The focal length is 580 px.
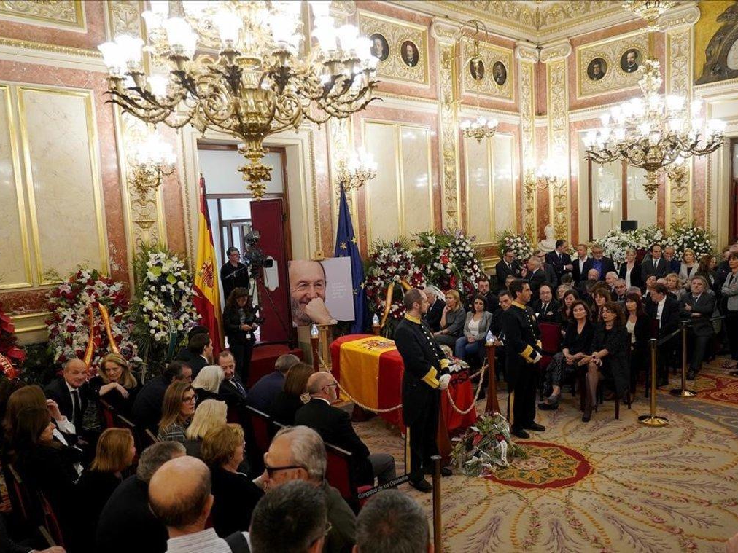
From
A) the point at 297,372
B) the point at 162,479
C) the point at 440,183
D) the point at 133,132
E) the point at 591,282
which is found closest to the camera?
the point at 162,479

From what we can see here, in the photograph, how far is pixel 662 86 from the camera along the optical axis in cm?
1111

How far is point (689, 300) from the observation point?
8380 millimetres

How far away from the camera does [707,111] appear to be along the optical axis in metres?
10.6

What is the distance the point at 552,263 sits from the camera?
37.1 feet

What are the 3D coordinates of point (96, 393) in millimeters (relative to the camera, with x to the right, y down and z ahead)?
(-2510, 1077, 5488)

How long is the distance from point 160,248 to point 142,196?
702 millimetres

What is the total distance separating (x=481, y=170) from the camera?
38.8ft

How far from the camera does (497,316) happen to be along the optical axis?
748cm

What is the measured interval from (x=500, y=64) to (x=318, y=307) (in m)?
6.86

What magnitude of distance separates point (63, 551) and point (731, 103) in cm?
1184

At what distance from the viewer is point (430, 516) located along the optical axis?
4765mm

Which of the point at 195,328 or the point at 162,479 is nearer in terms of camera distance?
the point at 162,479

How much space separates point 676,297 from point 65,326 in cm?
797

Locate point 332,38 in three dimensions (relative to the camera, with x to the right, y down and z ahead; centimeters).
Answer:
(-26, -174, 426)

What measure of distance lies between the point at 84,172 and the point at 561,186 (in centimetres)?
955

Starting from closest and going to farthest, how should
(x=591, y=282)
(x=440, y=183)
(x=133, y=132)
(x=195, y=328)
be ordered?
1. (x=195, y=328)
2. (x=133, y=132)
3. (x=591, y=282)
4. (x=440, y=183)

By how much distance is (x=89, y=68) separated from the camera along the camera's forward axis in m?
7.30

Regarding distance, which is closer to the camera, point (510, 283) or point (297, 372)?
point (297, 372)

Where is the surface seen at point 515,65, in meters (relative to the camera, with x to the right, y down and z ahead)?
(3.16, -4.52, 12.41)

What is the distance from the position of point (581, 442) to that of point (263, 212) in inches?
235

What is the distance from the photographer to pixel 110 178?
7509 mm

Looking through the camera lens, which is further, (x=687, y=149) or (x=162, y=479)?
(x=687, y=149)
